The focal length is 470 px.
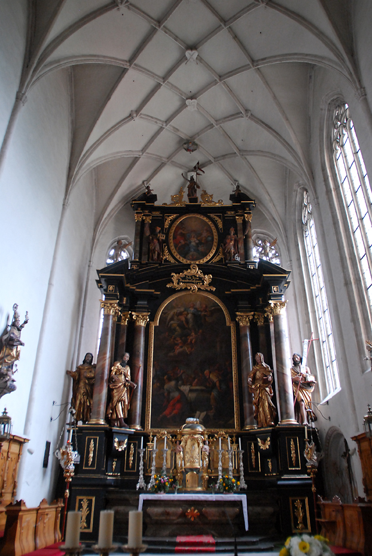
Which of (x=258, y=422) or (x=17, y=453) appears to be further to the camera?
(x=258, y=422)

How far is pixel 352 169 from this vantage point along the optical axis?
12.3m

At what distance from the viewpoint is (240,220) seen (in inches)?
628

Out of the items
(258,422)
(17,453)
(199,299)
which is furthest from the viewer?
(199,299)

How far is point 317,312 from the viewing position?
50.5ft

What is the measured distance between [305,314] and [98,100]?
31.9 ft

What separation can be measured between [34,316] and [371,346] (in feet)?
25.7

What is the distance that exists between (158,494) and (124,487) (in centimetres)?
174

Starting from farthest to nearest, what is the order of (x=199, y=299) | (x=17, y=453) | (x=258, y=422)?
(x=199, y=299), (x=258, y=422), (x=17, y=453)

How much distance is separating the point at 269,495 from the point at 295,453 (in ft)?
3.93

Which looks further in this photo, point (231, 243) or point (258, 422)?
point (231, 243)

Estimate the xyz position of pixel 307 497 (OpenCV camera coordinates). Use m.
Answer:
(2.88, 5.21, 11.10)

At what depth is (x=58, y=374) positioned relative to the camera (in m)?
13.5

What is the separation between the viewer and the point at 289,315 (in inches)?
674

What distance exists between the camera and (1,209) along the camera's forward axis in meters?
9.55

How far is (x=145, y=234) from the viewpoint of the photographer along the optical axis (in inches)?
617

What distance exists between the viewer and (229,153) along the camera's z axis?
17.5 meters

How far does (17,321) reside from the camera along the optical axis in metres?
9.51

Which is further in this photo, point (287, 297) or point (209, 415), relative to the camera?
point (287, 297)

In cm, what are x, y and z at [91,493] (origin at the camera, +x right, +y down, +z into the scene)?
(-226, 514, 1115)

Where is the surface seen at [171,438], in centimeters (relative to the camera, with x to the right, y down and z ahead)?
(-38, 435, 1262)

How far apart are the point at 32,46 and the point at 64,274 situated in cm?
617

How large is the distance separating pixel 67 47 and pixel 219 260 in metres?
7.53
